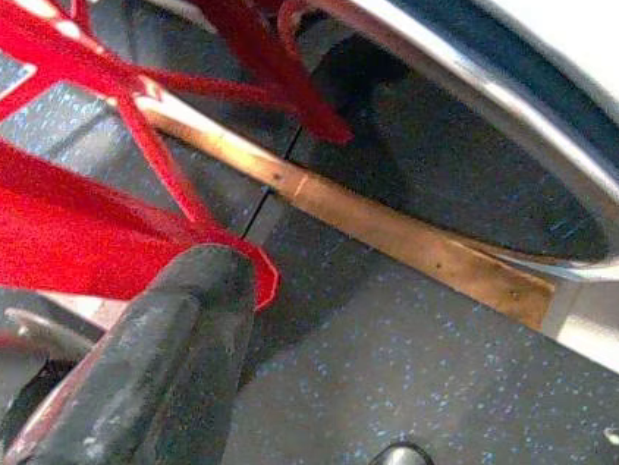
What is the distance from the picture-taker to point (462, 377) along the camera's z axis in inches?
24.36

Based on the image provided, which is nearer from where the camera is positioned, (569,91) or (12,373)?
(569,91)

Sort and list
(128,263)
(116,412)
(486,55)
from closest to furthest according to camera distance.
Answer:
(116,412) → (486,55) → (128,263)

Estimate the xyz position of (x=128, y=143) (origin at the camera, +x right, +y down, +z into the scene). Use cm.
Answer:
(-21.9, -11.0, 73.3)

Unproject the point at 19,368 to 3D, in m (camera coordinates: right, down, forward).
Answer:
(-0.149, 0.070, 0.320)

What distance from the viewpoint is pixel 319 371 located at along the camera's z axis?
2.145 ft

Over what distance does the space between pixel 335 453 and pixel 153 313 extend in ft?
2.013

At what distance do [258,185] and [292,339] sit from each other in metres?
0.184

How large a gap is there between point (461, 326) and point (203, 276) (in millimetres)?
581

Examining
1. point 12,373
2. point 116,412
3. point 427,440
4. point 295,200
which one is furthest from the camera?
point 295,200

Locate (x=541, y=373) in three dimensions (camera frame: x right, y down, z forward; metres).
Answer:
(0.244, 0.147, 0.601)

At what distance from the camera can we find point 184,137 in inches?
29.77

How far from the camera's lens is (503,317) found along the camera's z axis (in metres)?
0.618

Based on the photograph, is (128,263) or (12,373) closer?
(12,373)

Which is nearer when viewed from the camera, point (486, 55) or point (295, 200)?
point (486, 55)

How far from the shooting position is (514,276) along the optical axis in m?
0.669

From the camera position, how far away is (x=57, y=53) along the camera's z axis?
1.925 feet

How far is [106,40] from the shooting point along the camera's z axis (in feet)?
1.802

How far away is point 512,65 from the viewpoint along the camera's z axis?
0.566 ft

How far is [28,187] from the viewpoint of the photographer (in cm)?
35.6

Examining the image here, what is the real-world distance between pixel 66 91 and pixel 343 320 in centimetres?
45.4

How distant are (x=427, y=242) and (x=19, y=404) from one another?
0.478 m

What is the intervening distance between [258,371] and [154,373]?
622 mm
